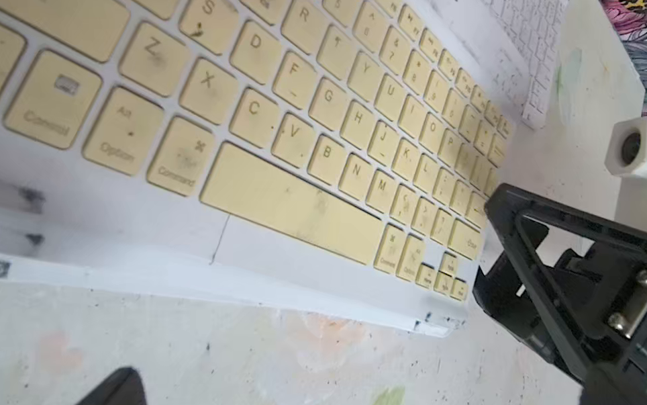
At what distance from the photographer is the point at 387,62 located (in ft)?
0.575

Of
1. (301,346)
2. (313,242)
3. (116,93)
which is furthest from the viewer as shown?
(301,346)

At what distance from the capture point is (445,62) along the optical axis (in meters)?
0.201

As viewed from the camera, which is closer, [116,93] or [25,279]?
[116,93]

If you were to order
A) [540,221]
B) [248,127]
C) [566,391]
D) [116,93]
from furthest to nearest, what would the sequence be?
[566,391] → [540,221] → [248,127] → [116,93]

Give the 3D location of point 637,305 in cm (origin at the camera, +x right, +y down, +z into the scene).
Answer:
(13.1, 4.0, 18.2)

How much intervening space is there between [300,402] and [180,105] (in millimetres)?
173

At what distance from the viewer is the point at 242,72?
13.4cm

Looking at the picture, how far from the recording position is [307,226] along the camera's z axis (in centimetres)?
16.0

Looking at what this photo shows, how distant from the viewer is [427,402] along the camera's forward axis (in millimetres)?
331

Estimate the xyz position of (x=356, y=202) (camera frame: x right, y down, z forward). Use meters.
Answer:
(0.013, -0.001, 0.174)

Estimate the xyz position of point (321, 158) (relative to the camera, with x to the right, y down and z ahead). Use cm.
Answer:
(0.0, -1.5, 16.0)

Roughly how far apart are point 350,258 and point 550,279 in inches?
3.44

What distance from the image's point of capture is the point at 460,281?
0.235m

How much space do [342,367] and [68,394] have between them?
0.136m

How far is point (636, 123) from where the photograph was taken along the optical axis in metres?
0.240

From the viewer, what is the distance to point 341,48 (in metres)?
0.158

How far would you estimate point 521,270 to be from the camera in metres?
0.191

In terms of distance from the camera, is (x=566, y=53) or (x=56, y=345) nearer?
(x=56, y=345)

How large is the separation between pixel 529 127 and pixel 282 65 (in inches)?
11.96

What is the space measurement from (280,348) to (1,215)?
0.482ft

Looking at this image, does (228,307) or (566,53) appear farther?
(566,53)

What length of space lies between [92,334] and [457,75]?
0.178 metres
